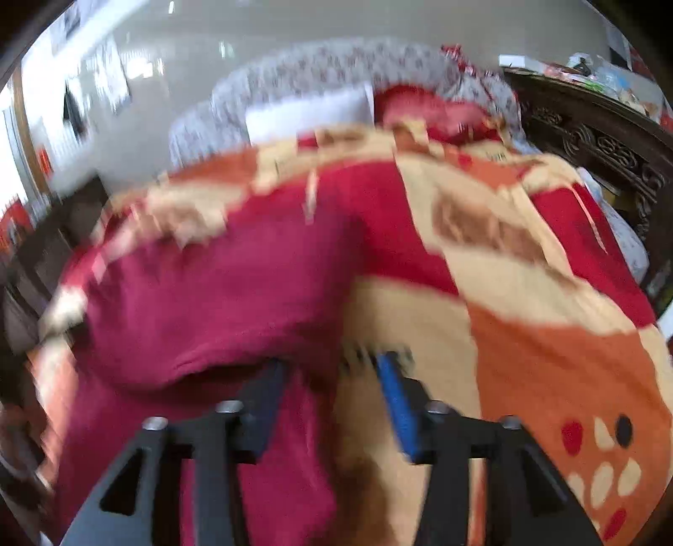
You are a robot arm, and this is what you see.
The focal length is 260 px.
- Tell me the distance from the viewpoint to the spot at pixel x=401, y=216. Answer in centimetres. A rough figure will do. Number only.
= 28
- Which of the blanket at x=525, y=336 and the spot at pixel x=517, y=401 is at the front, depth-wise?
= spot at pixel x=517, y=401
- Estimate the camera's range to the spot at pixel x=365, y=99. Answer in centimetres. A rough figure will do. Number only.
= 60
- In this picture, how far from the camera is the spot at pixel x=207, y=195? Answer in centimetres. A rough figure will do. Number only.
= 40
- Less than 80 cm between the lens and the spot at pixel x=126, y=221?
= yes
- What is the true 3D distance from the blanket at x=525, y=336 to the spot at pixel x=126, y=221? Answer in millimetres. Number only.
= 672
